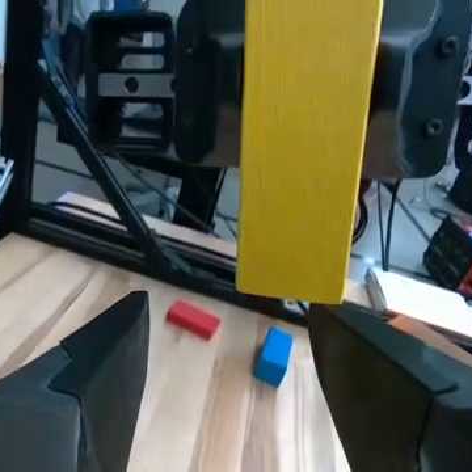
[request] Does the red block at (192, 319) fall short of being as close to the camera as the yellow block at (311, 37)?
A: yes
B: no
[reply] A
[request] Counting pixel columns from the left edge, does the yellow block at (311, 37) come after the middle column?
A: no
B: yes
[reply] B
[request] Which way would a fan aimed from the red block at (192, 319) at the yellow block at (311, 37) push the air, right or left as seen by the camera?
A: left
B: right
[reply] B
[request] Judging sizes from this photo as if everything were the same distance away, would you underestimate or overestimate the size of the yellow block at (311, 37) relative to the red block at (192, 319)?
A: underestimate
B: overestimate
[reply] B
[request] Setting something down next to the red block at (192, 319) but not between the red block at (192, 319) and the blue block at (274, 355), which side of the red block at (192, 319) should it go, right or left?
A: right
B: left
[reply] B
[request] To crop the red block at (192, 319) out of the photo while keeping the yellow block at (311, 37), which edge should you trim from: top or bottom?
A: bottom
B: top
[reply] A
